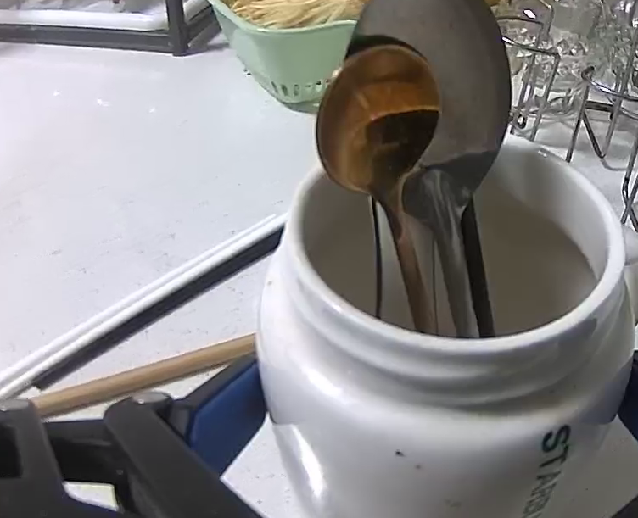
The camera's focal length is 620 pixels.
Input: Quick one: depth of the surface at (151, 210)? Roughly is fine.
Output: The camera sees the surface at (151, 210) at a depth of 32 centimeters.
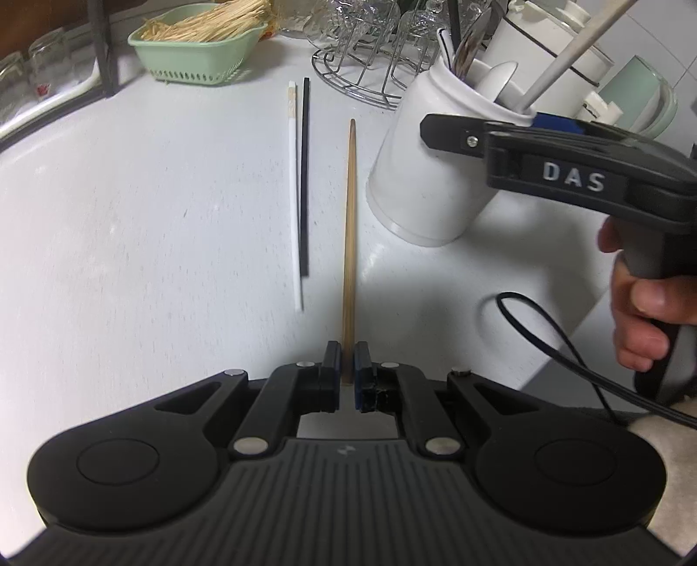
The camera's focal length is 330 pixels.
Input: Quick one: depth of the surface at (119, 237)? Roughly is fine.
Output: The camera sees the surface at (119, 237) at a depth of 19 centimeters.
